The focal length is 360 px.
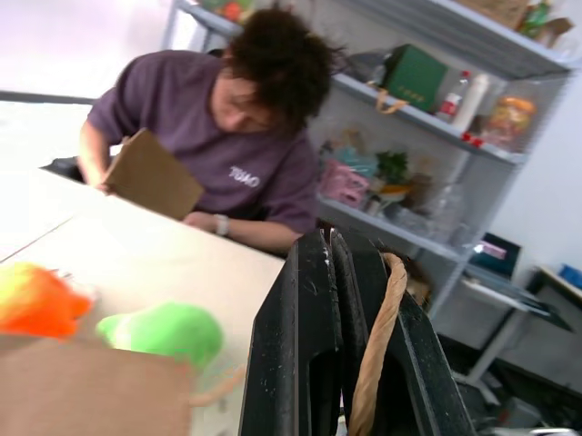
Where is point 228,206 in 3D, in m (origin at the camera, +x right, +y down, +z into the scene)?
(-0.163, -0.029, 0.931)

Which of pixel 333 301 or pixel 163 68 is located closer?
pixel 333 301

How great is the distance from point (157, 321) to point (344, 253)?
275 millimetres

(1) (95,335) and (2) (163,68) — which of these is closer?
(1) (95,335)

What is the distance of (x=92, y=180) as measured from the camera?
82.4 cm

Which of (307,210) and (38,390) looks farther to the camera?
(307,210)

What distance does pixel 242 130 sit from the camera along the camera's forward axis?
0.831 m

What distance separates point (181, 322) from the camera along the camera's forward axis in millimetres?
317

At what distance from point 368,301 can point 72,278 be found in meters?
0.406

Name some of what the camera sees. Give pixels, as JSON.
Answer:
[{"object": "cord handle", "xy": [375, 350]}]

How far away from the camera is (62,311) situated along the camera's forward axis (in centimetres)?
29.9

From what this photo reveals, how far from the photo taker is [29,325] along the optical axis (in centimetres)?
27.0

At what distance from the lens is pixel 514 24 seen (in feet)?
4.369

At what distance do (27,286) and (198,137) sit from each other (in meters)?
0.627

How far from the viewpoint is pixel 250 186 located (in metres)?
0.918

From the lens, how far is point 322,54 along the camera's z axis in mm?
735

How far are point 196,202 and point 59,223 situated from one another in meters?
0.423

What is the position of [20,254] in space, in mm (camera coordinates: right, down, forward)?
(-293, 40, 382)
